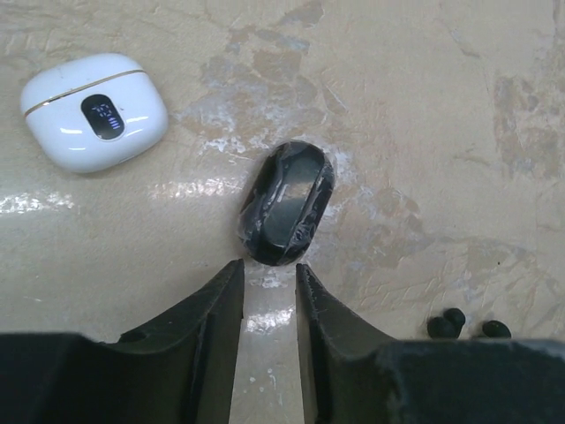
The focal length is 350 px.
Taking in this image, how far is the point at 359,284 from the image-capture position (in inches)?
8.14

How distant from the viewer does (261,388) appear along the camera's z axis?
0.182 m

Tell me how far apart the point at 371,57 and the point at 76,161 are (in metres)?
0.180

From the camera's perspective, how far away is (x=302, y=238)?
0.558 ft

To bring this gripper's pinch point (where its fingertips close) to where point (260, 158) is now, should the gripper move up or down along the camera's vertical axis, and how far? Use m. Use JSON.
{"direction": "up", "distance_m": 0.055}

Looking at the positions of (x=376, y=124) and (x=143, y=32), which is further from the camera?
(x=376, y=124)

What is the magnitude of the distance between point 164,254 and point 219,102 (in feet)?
0.276

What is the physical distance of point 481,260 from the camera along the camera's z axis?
0.243m

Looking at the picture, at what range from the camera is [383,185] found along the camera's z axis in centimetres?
21.7

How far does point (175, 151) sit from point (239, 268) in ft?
0.252

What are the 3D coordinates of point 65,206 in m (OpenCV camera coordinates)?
(-0.102, -0.004, 0.156)

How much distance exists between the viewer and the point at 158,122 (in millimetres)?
154

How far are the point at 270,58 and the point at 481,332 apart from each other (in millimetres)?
229

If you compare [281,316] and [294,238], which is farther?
[281,316]

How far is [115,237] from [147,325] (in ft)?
0.314

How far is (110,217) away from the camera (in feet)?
0.531

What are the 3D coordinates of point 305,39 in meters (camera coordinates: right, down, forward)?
(0.010, -0.105, 0.204)

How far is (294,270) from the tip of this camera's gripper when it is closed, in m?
0.046

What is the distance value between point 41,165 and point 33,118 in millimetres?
25

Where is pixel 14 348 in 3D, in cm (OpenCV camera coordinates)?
(-2.6, 1.3, 3.3)

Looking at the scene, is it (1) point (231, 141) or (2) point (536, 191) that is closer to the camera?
(1) point (231, 141)

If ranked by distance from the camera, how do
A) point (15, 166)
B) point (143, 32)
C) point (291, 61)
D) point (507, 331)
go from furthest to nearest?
point (507, 331), point (291, 61), point (143, 32), point (15, 166)

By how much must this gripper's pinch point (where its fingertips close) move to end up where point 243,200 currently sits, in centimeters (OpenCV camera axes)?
(-1.6, -3.2, 3.7)

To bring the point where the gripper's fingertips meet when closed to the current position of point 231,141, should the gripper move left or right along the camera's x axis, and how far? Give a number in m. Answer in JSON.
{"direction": "left", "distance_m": 0.022}

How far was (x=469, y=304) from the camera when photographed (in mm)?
237

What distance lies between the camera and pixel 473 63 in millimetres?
253

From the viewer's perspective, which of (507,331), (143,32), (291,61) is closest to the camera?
(143,32)
